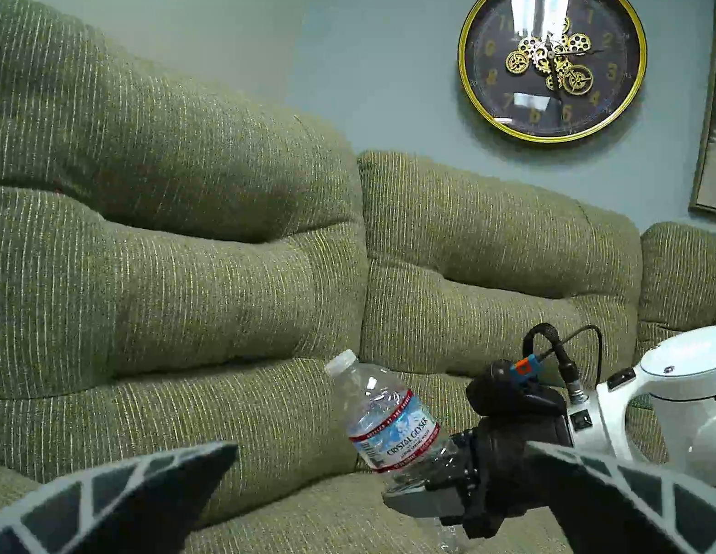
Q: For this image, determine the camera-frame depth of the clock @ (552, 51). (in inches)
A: Approx. 54.9in.
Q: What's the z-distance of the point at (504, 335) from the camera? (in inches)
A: Approx. 35.8in.
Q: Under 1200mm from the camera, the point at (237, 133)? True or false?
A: True.
